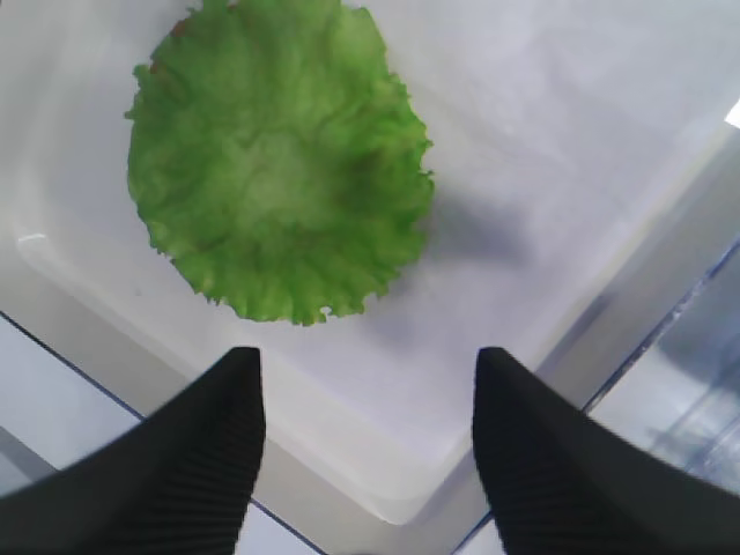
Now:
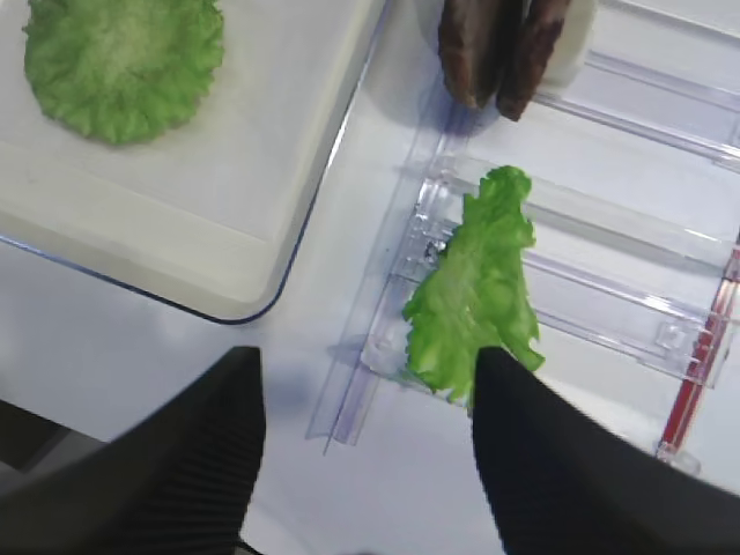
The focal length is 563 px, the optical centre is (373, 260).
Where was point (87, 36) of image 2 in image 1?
[218, 147]
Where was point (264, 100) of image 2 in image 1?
[465, 282]
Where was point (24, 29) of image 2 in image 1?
[128, 115]
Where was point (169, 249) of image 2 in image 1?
[298, 426]
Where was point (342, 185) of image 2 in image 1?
hidden
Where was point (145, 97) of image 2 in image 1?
[292, 265]
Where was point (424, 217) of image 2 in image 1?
hidden
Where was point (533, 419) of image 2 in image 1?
on the gripper
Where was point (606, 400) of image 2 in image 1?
out of view
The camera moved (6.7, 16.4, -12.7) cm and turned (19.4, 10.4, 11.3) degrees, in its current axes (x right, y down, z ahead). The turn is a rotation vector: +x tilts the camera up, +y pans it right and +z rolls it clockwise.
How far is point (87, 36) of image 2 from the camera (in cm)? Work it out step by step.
In image 1: (218, 147)
Lens distortion: small
Corrected for the turn = (218, 147) rotated by (-19.4, -10.4, -11.3) degrees = (99, 384)
Shift in y = 384 - 36 = 348 px
Pixels from centre = 384 - 260 = 124 px
Depth = (focal length × move down - pixels from centre × move ahead) / shift = (563 × 16.4 - 124 × (-12.7)) / 348 = (9233.2 - (-1574.8)) / 348 = 10808 / 348 = 31.1 cm
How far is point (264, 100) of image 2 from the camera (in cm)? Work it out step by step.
In image 1: (465, 282)
Lens distortion: small
Corrected for the turn = (465, 282) rotated by (-19.4, -10.4, -11.3) degrees = (387, 471)
Shift in y = 471 - 100 = 371 px
Pixels from centre = 471 - 260 = 211 px
Depth = (focal length × move down - pixels from centre × move ahead) / shift = (563 × 16.4 - 211 × (-12.7)) / 371 = (9233.2 - (-2679.7)) / 371 = 11912.9 / 371 = 32.1 cm
